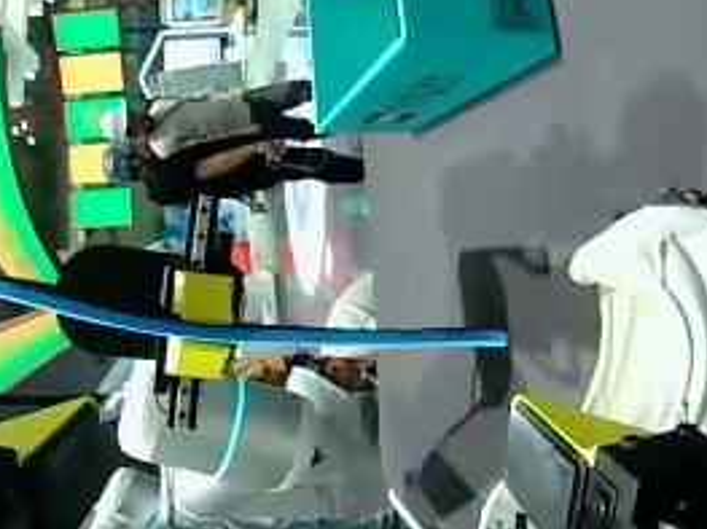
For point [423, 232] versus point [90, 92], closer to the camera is point [423, 232].
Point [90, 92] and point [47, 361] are 395.6 centimeters apart.
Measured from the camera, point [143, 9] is 638.0 centimeters away.
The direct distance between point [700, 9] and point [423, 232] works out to 53.6 centimeters.
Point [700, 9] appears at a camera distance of 27.4 centimeters.
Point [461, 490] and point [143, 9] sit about 724.8 centimeters from each other.
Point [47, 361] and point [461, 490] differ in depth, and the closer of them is point [461, 490].
